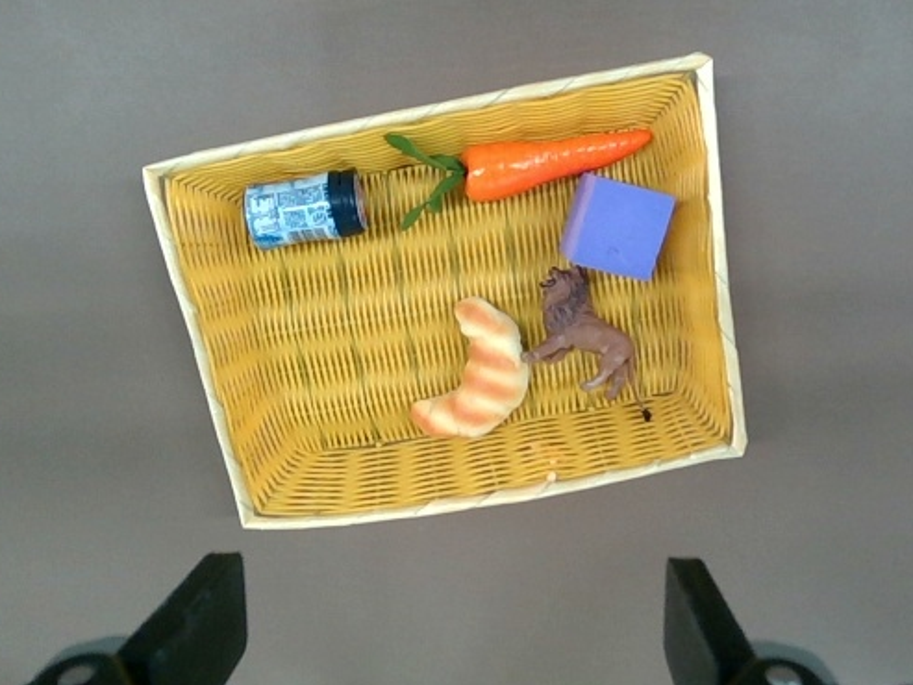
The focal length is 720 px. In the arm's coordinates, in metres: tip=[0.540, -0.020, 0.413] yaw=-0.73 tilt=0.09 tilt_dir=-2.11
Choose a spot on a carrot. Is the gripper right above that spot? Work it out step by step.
Carrot: pixel (534, 163)
Going straight down, the gripper lands at: (481, 285)
Error right in the picture ≈ 0.040 m
Error up in the picture ≈ 0.092 m
Picture right, in the arm's axes = (cos(yaw), sin(yaw)) = (cos(-0.73), sin(-0.73)) = (0.745, -0.667)
Picture up, in the arm's axes = (-sin(yaw), cos(yaw)) = (0.667, 0.745)
Move = error right · picture right + error up · picture up = 0.040 · (0.745, -0.667) + 0.092 · (0.667, 0.745) = (0.091, 0.042) m
Target = tip + move = (0.540, -0.020) + (0.091, 0.042) = (0.631, 0.022) m
Distance to move = √(0.091² + 0.042²) = 0.100 m
Lined up (within 0.02 m)? 0.100 ≥ 0.02, so no
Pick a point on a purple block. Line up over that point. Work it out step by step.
Purple block: pixel (617, 226)
Going straight down, the gripper lands at: (481, 285)
Error right in the picture ≈ 0.096 m
Error up in the picture ≈ 0.049 m
Picture right, in the arm's axes = (cos(yaw), sin(yaw)) = (cos(-0.73), sin(-0.73)) = (0.745, -0.667)
Picture up, in the arm's axes = (-sin(yaw), cos(yaw)) = (0.667, 0.745)
Move = error right · picture right + error up · picture up = 0.096 · (0.745, -0.667) + 0.049 · (0.667, 0.745) = (0.104, -0.028) m
Target = tip + move = (0.540, -0.020) + (0.104, -0.028) = (0.644, -0.048) m
Distance to move = √(0.104² + (-0.028)²) = 0.108 m
Lined up before the move (within 0.02 m)? 0.108 ≥ 0.02, so no
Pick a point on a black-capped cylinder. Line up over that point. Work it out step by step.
Black-capped cylinder: pixel (302, 208)
Going straight down, the gripper lands at: (481, 285)
Error right in the picture ≈ -0.123 m
Error up in the picture ≈ 0.064 m
Picture right, in the arm's axes = (cos(yaw), sin(yaw)) = (cos(-0.73), sin(-0.73)) = (0.745, -0.667)
Picture up, in the arm's axes = (-sin(yaw), cos(yaw)) = (0.667, 0.745)
Move = error right · picture right + error up · picture up = -0.123 · (0.745, -0.667) + 0.064 · (0.667, 0.745) = (-0.049, 0.130) m
Target = tip + move = (0.540, -0.020) + (-0.049, 0.130) = (0.491, 0.110) m
Distance to move = √((-0.049)² + 0.130²) = 0.139 m
Lined up before the move (within 0.02 m)? 0.139 ≥ 0.02, so no
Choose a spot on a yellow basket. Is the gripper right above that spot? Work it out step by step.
Yellow basket: pixel (450, 293)
Going straight down, the gripper lands at: (481, 285)
Error right in the picture ≈ -0.024 m
Error up in the picture ≈ -0.007 m
Picture right, in the arm's axes = (cos(yaw), sin(yaw)) = (cos(-0.73), sin(-0.73)) = (0.745, -0.667)
Picture up, in the arm's axes = (-sin(yaw), cos(yaw)) = (0.667, 0.745)
Move = error right · picture right + error up · picture up = -0.024 · (0.745, -0.667) + (-0.007) · (0.667, 0.745) = (-0.023, 0.011) m
Target = tip + move = (0.540, -0.020) + (-0.023, 0.011) = (0.517, -0.009) m
Distance to move = √((-0.023)² + 0.011²) = 0.025 m
Lined up (within 0.02 m)? 0.025 ≥ 0.02, so no
